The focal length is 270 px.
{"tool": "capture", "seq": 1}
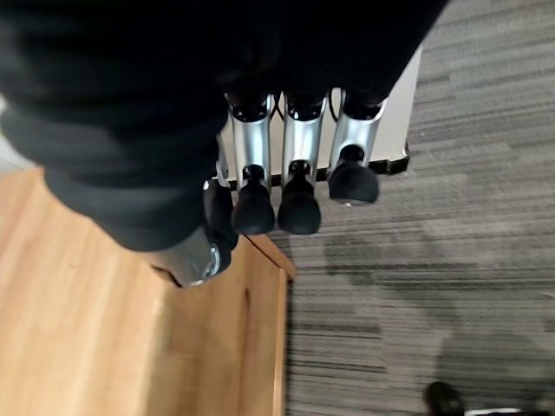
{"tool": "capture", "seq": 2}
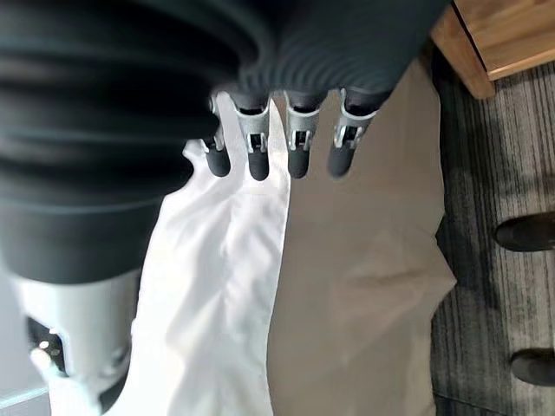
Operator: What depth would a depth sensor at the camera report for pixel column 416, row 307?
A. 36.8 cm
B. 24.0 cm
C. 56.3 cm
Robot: A. 36.8 cm
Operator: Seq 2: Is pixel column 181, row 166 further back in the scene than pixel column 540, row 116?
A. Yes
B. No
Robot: B. No
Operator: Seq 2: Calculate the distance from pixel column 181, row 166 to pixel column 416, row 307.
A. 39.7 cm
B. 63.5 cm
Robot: A. 39.7 cm
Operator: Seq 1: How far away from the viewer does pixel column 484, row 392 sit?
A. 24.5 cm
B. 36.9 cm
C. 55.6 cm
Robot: C. 55.6 cm
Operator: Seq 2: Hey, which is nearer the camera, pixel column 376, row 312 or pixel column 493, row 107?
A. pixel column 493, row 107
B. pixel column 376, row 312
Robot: B. pixel column 376, row 312
